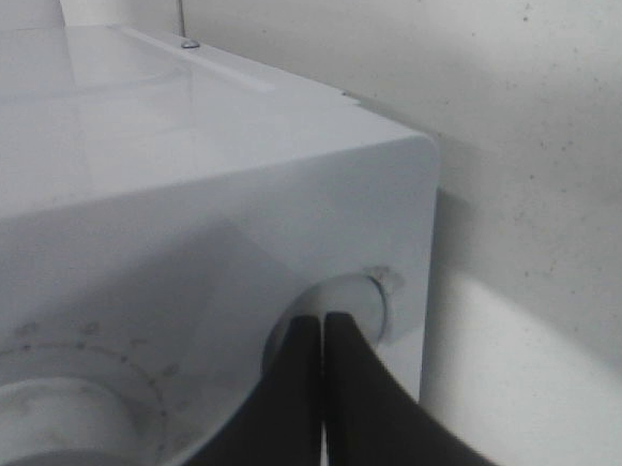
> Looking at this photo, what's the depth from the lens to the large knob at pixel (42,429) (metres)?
about 0.084m
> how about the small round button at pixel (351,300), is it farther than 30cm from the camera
no
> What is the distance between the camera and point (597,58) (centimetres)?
about 10.1cm
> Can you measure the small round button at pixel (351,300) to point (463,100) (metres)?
about 0.059m
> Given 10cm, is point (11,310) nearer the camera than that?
yes
